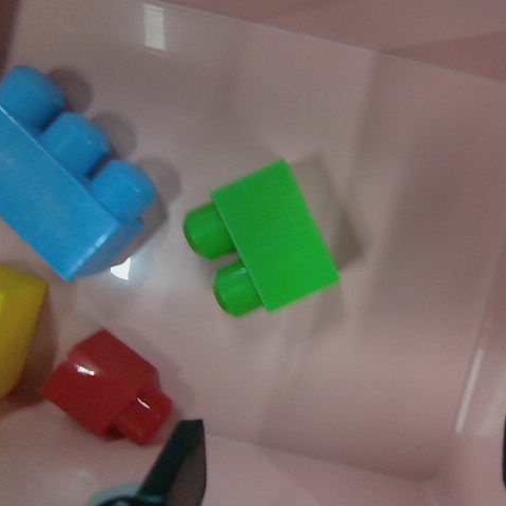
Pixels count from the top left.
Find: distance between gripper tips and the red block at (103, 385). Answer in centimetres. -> My estimate: 13.9 cm.
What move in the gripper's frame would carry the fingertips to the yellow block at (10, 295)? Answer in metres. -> It's 0.154 m to the left, 0.030 m up and 0.071 m forward.
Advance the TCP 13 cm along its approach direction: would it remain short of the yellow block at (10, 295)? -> No.
